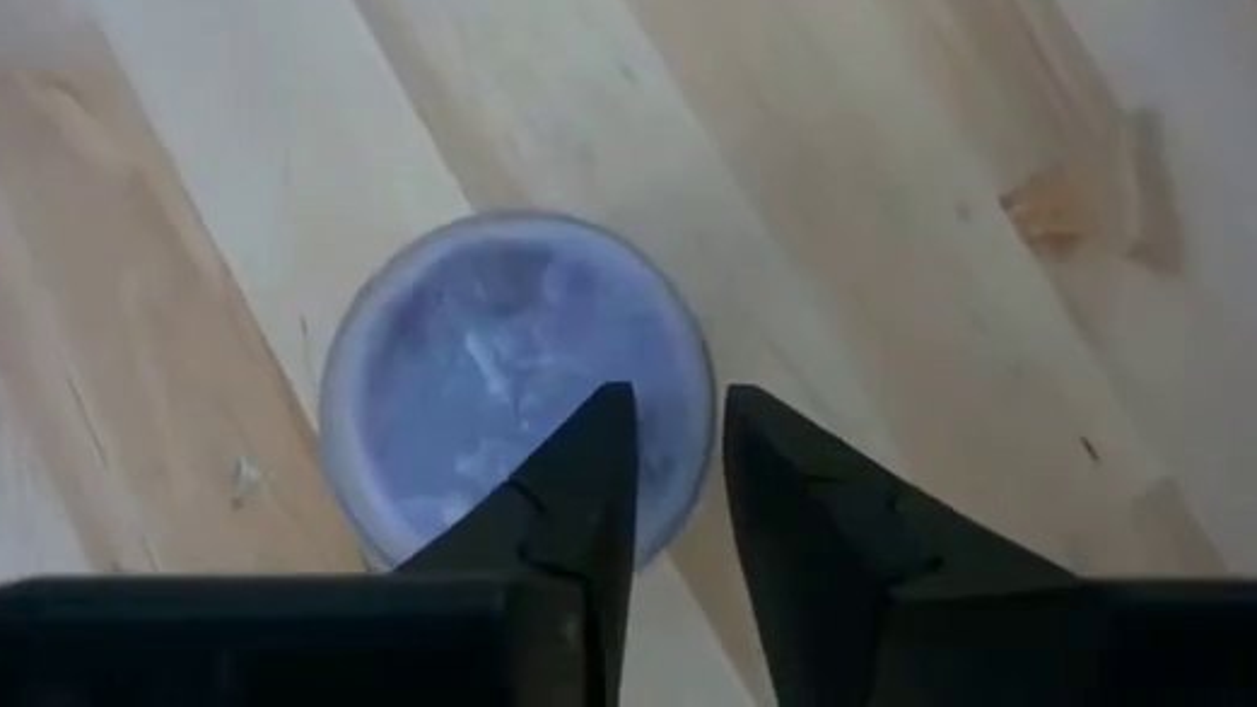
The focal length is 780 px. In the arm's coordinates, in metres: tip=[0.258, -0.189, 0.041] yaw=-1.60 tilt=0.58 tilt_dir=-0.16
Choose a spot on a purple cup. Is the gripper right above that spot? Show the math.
Purple cup: pixel (517, 392)
Where the gripper would land: (682, 417)
Gap right in the picture ≈ -0.023 m
Gap up in the picture ≈ 0.003 m
Picture right, in the arm's axes = (cos(yaw), sin(yaw)) = (cos(-1.60), sin(-1.60)) = (-0.029, -1.000)
Picture up, in the arm's axes = (-sin(yaw), cos(yaw)) = (1.000, -0.029)
Move = gap right × picture right + gap up × picture up = -0.023 × (-0.029, -1.000) + 0.003 × (1.000, -0.029) = (0.004, 0.023) m
New position = tip + move = (0.258, -0.189) + (0.004, 0.023) = (0.262, -0.166) m
Length of the move = √(0.004² + 0.023²) = 0.023 m
Lined up (within 0.02 m)? 0.023 ≥ 0.02, so no
